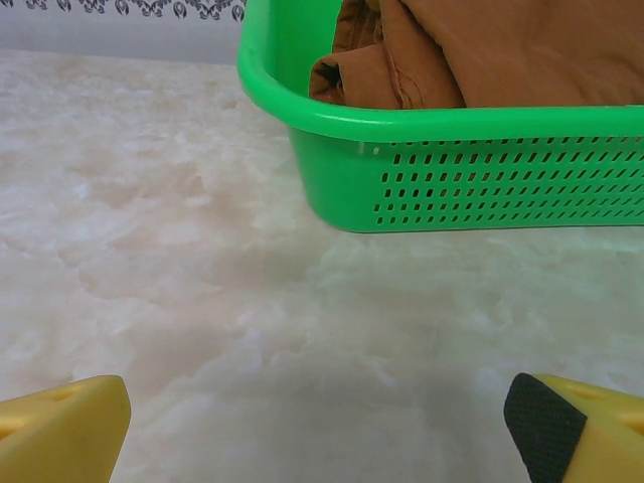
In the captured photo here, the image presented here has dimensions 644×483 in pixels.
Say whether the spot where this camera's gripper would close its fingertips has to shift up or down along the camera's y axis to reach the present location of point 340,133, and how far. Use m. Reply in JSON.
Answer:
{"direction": "up", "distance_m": 0.082}

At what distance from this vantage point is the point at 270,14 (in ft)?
0.77

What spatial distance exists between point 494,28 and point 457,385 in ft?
0.58

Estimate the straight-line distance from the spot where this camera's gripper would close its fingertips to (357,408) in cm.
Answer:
8.8

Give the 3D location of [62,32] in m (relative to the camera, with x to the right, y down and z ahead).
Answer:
(-0.276, -0.227, 0.417)

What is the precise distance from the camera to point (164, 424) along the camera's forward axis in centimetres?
16.5

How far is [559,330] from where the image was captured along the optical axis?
0.668 ft

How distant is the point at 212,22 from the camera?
40.2 cm

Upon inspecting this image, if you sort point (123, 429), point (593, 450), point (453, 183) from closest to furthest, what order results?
point (593, 450) → point (123, 429) → point (453, 183)

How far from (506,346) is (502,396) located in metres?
0.03

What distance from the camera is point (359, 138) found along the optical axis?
164mm

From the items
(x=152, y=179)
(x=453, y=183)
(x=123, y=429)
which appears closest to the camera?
(x=123, y=429)

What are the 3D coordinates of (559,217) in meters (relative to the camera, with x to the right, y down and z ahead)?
(0.147, -0.017, 0.243)

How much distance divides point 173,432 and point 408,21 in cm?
21.6

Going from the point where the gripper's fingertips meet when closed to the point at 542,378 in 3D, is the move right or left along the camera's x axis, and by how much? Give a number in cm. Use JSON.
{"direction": "right", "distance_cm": 4.7}

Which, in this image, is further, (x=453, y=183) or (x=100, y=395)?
(x=453, y=183)

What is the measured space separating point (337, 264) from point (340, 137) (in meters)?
0.08

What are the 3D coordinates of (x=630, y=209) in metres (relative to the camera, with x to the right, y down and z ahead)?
(0.189, -0.022, 0.240)

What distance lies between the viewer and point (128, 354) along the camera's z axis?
0.18m

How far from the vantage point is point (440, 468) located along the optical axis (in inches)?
6.19

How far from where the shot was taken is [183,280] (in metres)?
0.22

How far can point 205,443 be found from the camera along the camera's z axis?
16.0 cm

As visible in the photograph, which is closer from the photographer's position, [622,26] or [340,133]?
[340,133]

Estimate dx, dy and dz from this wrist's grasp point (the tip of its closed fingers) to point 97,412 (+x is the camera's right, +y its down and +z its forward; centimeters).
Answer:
(-4.8, -0.1, -1.2)

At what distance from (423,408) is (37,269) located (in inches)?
8.49

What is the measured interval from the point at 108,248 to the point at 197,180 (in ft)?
0.25

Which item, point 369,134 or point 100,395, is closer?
point 100,395
